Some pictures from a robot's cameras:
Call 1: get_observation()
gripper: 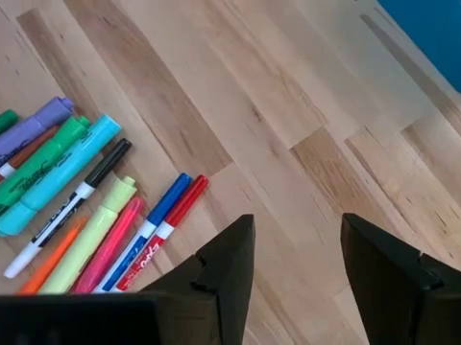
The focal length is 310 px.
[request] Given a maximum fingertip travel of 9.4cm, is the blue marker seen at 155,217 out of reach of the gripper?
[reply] Yes
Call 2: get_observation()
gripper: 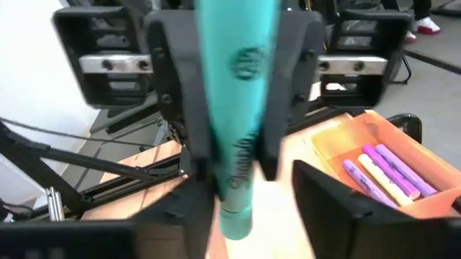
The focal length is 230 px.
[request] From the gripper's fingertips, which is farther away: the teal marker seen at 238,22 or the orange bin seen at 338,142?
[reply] orange bin
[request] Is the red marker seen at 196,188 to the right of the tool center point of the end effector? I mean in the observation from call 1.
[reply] No
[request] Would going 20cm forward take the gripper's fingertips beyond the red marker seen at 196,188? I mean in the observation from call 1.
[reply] Yes
